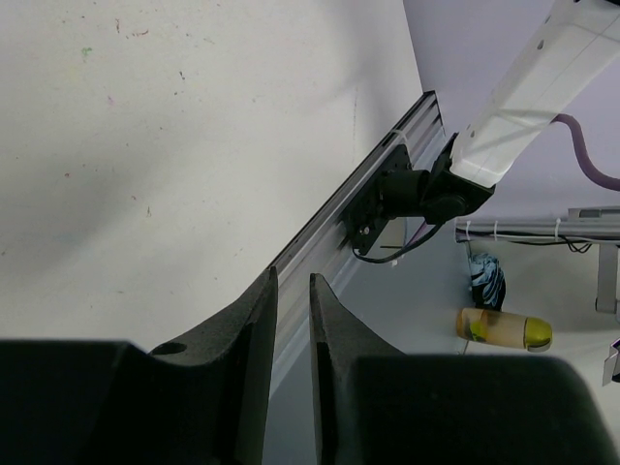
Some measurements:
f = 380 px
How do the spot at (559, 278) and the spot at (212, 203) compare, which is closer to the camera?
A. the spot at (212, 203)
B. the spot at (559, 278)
A

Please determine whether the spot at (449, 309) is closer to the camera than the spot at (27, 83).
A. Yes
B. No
B

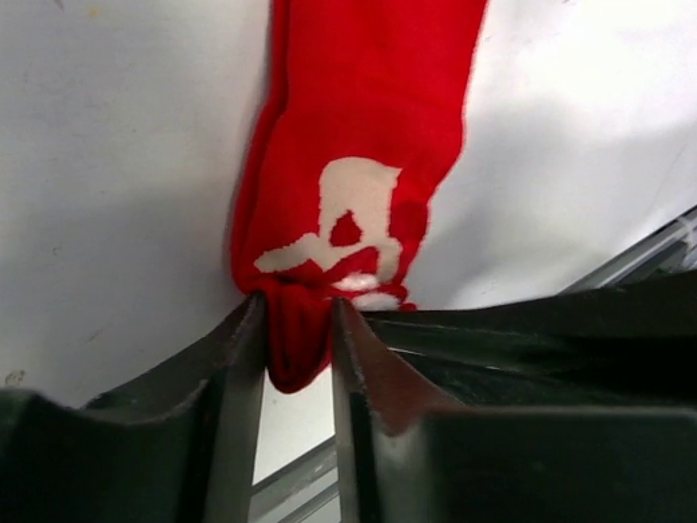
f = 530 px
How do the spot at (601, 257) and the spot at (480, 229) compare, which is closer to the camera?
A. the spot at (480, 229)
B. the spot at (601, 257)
A

